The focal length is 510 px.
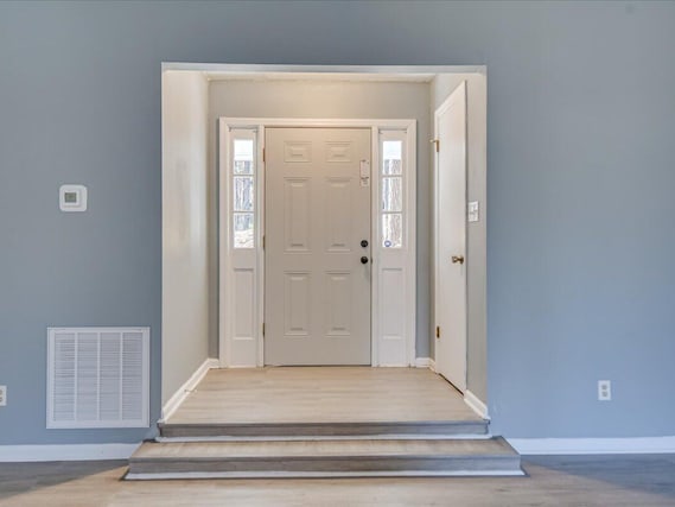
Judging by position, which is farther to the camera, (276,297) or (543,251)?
(276,297)

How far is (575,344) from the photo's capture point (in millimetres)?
2928

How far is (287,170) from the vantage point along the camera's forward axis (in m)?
4.30

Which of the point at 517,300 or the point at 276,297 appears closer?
the point at 517,300

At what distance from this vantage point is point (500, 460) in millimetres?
2657

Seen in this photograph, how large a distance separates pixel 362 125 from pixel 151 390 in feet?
8.84

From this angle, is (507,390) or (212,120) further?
(212,120)

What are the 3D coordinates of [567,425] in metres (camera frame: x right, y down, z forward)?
(1.31, 0.98, 2.93)

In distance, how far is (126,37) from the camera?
277cm

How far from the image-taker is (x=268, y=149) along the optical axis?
14.0 feet

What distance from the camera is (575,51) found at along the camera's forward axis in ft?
9.60

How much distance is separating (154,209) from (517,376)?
7.38 ft

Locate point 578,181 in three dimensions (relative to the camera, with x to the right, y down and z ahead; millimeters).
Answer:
(1369, -412, 2930)

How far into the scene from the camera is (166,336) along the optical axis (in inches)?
113

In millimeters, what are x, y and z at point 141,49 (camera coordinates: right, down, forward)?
(-1086, -1132, 2777)

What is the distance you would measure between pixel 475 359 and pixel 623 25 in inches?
82.8

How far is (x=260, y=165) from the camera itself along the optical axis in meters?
4.27

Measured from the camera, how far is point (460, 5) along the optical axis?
2879 mm

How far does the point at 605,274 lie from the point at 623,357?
484 millimetres

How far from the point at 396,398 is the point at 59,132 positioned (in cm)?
258

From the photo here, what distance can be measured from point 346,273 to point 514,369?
5.76 ft
